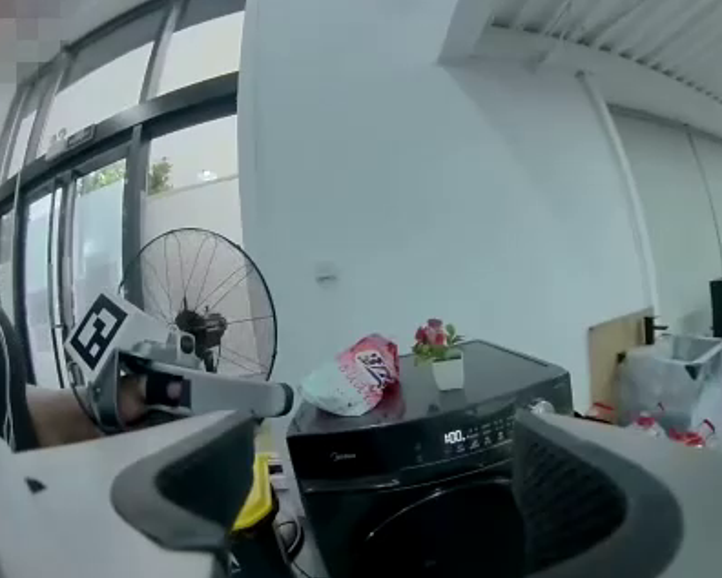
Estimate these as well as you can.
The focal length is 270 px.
sensor-to-point (x=553, y=298) distance: 1.26 meters
closer to viewer point (x=186, y=402) vs point (x=387, y=201): point (x=186, y=402)
estimated depth of point (x=272, y=157): 1.28 meters
point (x=587, y=323) depth: 1.26 meters
range to point (x=422, y=283): 1.26 meters
d(point (x=553, y=298), point (x=422, y=283)): 0.73 meters
